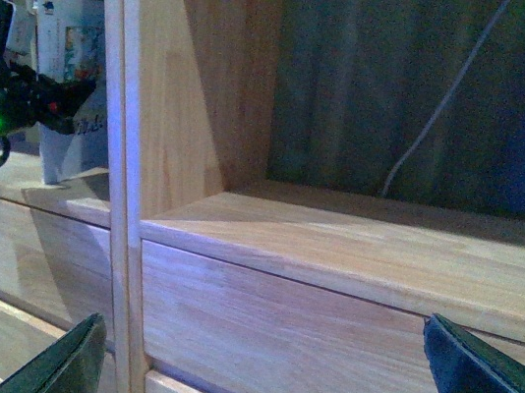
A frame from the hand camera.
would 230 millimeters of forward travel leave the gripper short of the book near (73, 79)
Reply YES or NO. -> YES
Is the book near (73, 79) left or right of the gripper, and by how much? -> Left: 179 millimeters
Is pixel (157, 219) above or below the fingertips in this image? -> Above
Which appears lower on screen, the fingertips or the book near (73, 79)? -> The fingertips
